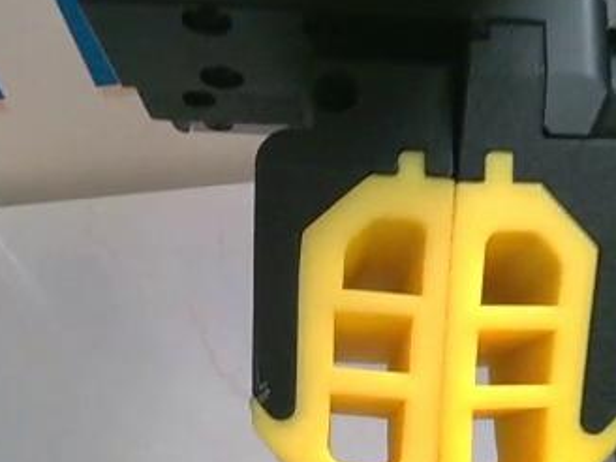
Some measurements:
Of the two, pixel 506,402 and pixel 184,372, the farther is pixel 184,372.
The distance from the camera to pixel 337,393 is 10 centimetres.
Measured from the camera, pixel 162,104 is 12 centimetres away.
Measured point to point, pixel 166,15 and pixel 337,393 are 5 centimetres apart.
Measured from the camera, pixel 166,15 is 10 centimetres away.
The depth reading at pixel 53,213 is 90 centimetres.
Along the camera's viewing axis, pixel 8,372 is 73 centimetres out.
